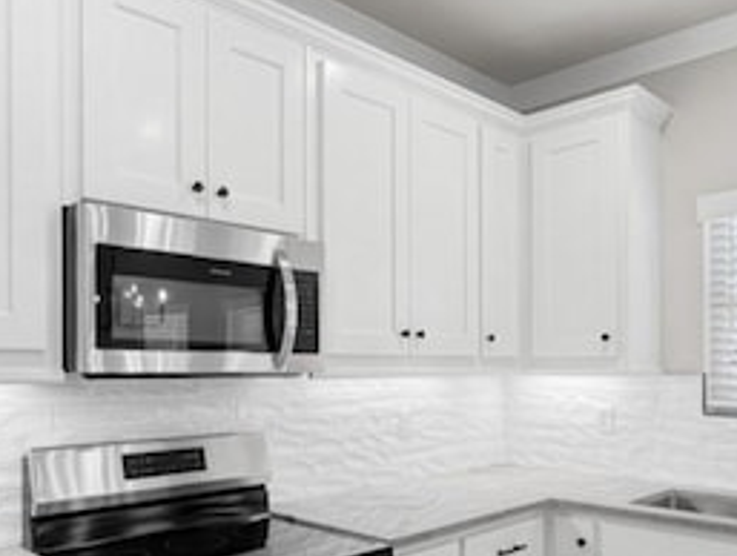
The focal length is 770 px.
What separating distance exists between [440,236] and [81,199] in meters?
1.44

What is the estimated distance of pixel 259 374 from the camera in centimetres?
218

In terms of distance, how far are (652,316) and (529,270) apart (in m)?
0.55

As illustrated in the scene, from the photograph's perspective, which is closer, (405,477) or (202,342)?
(202,342)

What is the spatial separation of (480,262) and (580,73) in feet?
3.82

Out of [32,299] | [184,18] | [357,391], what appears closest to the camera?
[32,299]

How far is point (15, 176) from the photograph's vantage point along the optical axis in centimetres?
182

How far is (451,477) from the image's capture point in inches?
130

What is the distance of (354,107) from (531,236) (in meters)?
1.12

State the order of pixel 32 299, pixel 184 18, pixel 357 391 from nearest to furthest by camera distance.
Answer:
pixel 32 299 < pixel 184 18 < pixel 357 391

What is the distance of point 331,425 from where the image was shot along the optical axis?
2836mm

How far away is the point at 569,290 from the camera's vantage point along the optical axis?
128 inches

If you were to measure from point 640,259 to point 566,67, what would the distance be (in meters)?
1.09

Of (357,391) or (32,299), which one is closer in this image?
(32,299)

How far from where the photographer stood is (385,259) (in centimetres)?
273

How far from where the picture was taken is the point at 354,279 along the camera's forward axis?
2.61 metres

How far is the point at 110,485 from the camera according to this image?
2.11m

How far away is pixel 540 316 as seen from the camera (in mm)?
3319

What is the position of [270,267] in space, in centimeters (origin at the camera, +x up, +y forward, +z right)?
(1, 225, -28)

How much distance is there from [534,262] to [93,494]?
6.80 feet

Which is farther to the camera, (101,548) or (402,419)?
(402,419)

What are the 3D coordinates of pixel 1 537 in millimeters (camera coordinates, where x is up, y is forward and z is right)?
(-691, 1957, -964)

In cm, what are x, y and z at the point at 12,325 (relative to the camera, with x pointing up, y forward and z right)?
(-12, 177, -81)
